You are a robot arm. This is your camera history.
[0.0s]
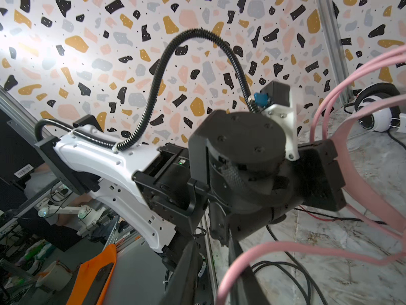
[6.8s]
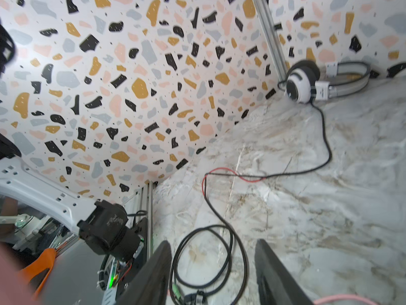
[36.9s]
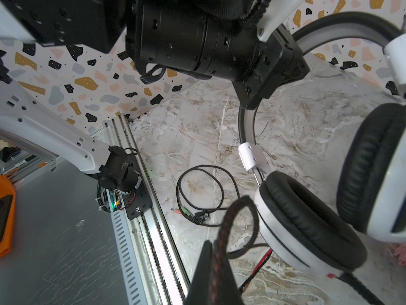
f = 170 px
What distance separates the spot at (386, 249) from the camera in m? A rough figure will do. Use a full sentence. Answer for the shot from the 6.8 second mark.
The spot at (386, 249) lies at roughly 0.20 m from the camera.
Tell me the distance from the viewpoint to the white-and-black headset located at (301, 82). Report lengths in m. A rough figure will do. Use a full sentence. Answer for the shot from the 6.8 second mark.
The depth of the white-and-black headset located at (301, 82) is 0.47 m.
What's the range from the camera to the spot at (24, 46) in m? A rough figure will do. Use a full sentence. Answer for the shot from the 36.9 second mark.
The camera's distance to the spot at (24, 46) comes out to 0.48 m.
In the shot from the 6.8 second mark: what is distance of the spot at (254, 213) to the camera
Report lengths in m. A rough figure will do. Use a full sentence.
The z-distance from the camera to the spot at (254, 213) is 0.34 m.
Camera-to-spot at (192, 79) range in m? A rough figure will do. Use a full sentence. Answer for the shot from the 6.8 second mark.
The distance between the lens and the spot at (192, 79) is 0.67 m.
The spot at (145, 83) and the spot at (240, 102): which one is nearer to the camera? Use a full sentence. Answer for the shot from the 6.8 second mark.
In the depth comparison of the spot at (145, 83) and the spot at (240, 102), the closer one is the spot at (145, 83).
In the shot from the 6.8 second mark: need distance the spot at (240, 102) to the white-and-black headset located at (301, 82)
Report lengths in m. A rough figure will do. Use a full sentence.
Measured point to point, the spot at (240, 102) and the white-and-black headset located at (301, 82) are 0.30 m apart.
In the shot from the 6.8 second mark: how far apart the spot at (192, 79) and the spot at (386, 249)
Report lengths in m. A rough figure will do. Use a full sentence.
The straight-line distance between the spot at (192, 79) and the spot at (386, 249) is 0.66 m.
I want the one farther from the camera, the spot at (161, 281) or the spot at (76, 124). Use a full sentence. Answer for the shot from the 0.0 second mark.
Comparing the spot at (76, 124) and the spot at (161, 281), the more distant object is the spot at (161, 281).
